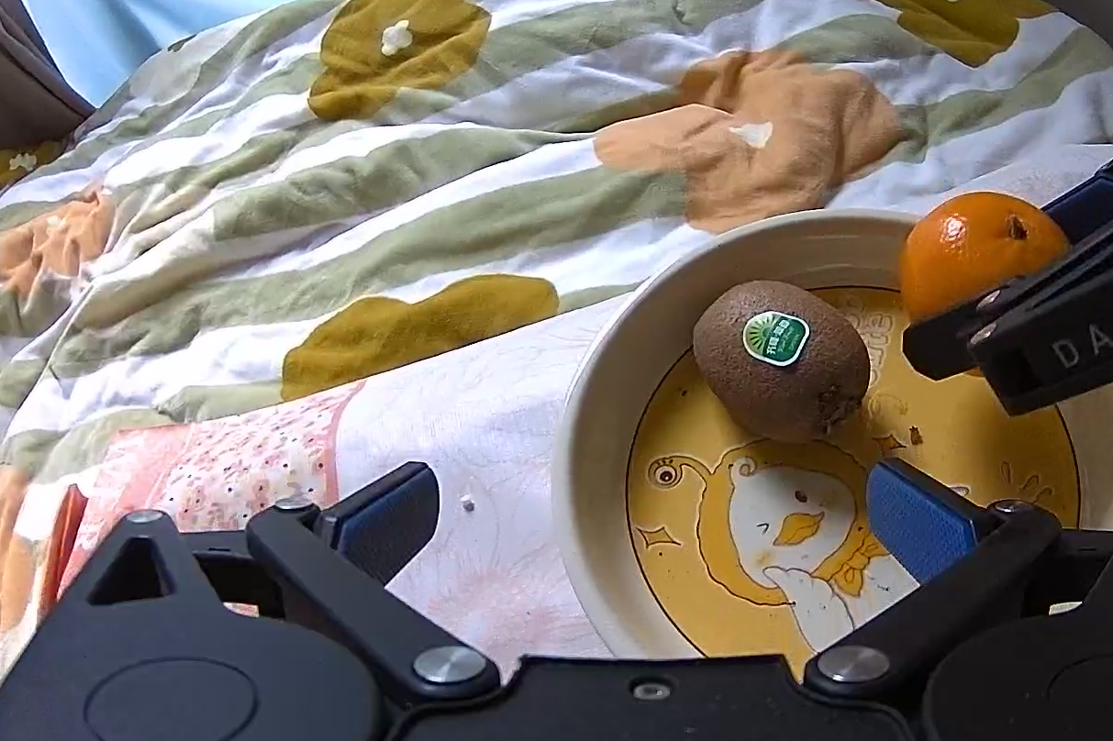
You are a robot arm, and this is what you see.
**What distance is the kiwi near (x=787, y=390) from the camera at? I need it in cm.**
Approximately 21.1 cm.

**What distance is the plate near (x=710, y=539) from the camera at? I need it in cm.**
Approximately 21.9 cm.

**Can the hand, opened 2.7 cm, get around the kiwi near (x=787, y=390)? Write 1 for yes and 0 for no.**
0

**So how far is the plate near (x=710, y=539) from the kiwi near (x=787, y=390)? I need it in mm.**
I'd say 57 mm.

